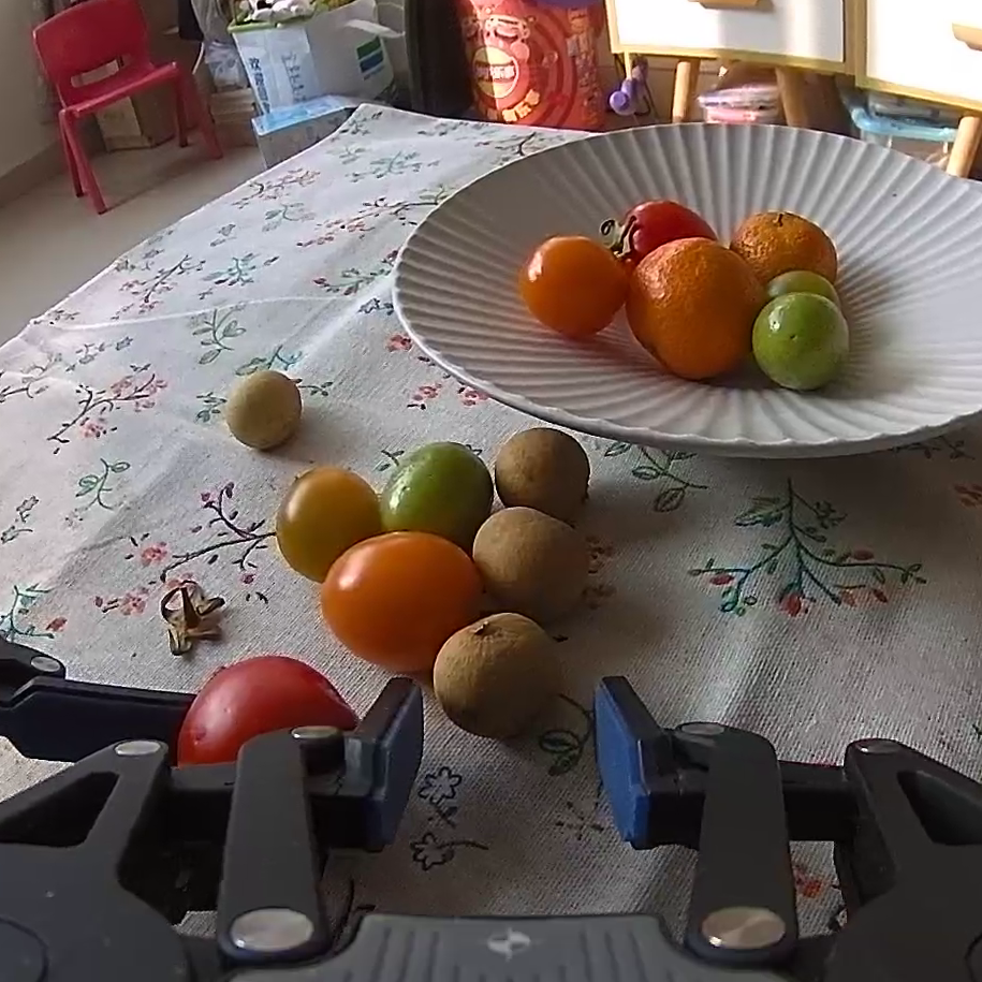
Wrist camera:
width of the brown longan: 2.6 centimetres
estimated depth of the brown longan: 15.5 centimetres
